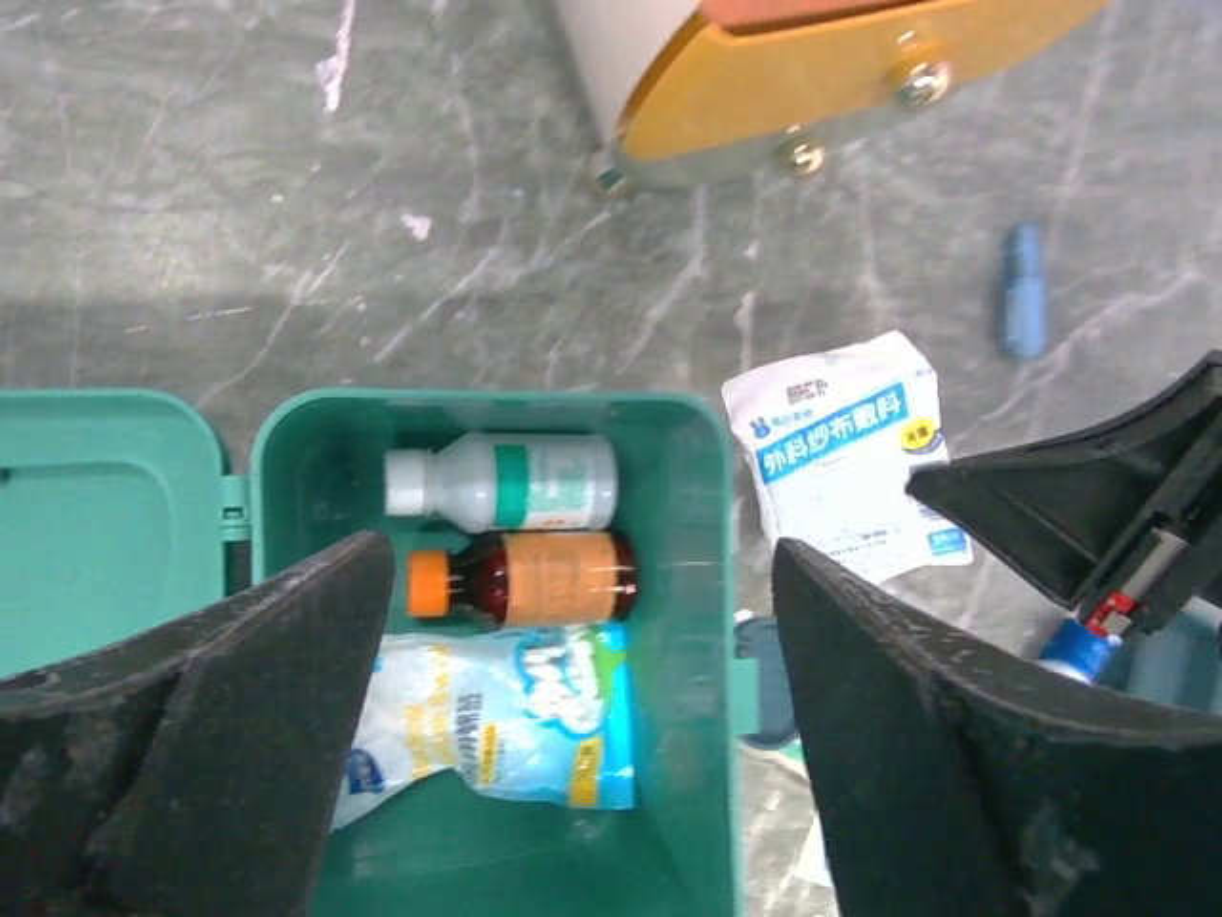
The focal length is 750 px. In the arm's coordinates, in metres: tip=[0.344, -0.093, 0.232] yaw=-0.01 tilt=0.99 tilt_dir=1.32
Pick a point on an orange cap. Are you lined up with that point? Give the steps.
Orange cap: pixel (426, 568)
Spot straight below the gripper: (473, 540)
Error right in the image ≈ -0.021 m
Error up in the image ≈ -0.011 m
Image right, in the arm's axes = (cos(yaw), sin(yaw)) = (cos(-0.01), sin(-0.01)) = (1.000, -0.010)
Image up, in the arm's axes = (-sin(yaw), cos(yaw)) = (0.010, 1.000)
Move = error right · image right + error up · image up = -0.021 · (1.000, -0.010) + (-0.011) · (0.010, 1.000) = (-0.021, -0.011) m
Goal = tip + move = (0.344, -0.093) + (-0.021, -0.011) = (0.323, -0.104) m
Length of the move = √((-0.021)² + (-0.011)²) = 0.024 m
Lined up (within 0.02 m)? 0.024 ≥ 0.02, so no
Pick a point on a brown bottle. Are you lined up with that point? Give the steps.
Brown bottle: pixel (516, 577)
Spot straight below the gripper: (473, 540)
Error right in the image ≈ 0.016 m
Error up in the image ≈ -0.016 m
Image right, in the arm's axes = (cos(yaw), sin(yaw)) = (cos(-0.01), sin(-0.01)) = (1.000, -0.010)
Image up, in the arm's axes = (-sin(yaw), cos(yaw)) = (0.010, 1.000)
Move = error right · image right + error up · image up = 0.016 · (1.000, -0.010) + (-0.016) · (0.010, 1.000) = (0.016, -0.016) m
Goal = tip + move = (0.344, -0.093) + (0.016, -0.016) = (0.360, -0.109) m
Length of the move = √(0.016² + (-0.016)²) = 0.023 m
Lined up (within 0.02 m)? 0.023 ≥ 0.02, so no
